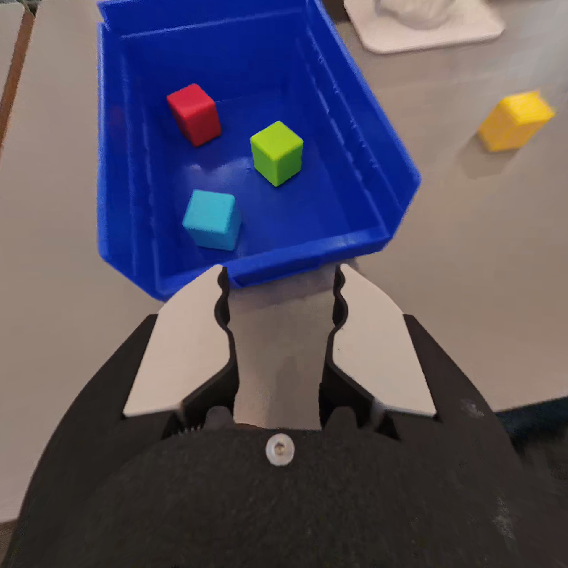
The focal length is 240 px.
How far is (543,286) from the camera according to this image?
0.239 meters

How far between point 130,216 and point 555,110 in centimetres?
53.2

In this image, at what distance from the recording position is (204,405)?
6.6 centimetres

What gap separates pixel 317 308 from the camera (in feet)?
0.772

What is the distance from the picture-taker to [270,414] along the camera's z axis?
0.676ft

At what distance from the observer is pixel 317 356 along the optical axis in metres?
0.221

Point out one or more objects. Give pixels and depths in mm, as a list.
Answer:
- blue bin (353, 123): 211 mm
- red cube (194, 113): 266 mm

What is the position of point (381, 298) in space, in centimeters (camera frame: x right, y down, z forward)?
(4.0, 0.6, 9.8)

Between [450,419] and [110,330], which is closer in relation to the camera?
[450,419]

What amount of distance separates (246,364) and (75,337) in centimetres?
16.9

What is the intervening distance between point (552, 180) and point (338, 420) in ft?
1.342

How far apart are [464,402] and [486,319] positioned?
0.223 m

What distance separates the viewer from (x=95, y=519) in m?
0.040

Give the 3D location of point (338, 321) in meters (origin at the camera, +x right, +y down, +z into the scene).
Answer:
(0.024, 0.016, 0.103)

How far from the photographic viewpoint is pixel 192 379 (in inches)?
2.64

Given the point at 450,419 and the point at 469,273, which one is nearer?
the point at 450,419

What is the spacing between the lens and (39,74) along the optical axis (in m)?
0.356

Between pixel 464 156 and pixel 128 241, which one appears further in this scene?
pixel 464 156
